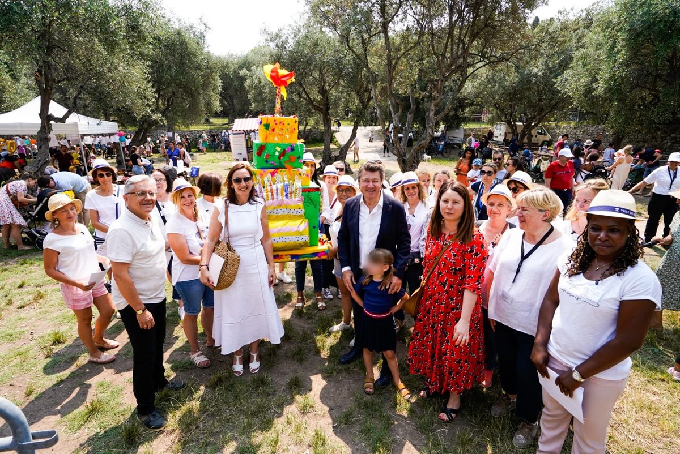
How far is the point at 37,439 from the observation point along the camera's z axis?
1456 millimetres

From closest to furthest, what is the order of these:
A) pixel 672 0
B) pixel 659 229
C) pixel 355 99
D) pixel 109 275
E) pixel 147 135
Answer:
pixel 109 275 < pixel 659 229 < pixel 672 0 < pixel 355 99 < pixel 147 135

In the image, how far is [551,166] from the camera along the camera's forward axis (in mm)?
7066

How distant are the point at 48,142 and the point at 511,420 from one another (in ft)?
50.3

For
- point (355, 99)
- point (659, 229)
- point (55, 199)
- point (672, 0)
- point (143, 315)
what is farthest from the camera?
point (355, 99)

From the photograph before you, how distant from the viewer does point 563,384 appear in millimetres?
2168

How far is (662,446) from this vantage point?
9.43 ft

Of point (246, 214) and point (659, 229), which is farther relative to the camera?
point (659, 229)

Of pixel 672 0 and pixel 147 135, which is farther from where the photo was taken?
pixel 147 135

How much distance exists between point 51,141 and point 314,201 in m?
22.9

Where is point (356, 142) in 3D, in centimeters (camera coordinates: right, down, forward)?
(94, -492, 1983)

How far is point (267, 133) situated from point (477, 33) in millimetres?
11170

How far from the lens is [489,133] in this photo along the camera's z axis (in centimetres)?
2572

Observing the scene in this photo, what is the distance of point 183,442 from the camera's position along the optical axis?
115 inches

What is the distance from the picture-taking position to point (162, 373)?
349cm

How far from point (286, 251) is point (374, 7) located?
11.2m

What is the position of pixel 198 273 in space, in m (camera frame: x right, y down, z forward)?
(-1.50, 0.50, 3.63)

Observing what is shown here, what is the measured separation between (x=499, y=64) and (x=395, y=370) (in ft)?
49.4

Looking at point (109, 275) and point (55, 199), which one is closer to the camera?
point (55, 199)

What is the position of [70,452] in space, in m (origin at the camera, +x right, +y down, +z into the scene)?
(-2.25, 1.88, 2.85)

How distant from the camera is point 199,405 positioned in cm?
330

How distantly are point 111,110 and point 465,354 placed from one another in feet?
72.5

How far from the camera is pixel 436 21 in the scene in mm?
12242
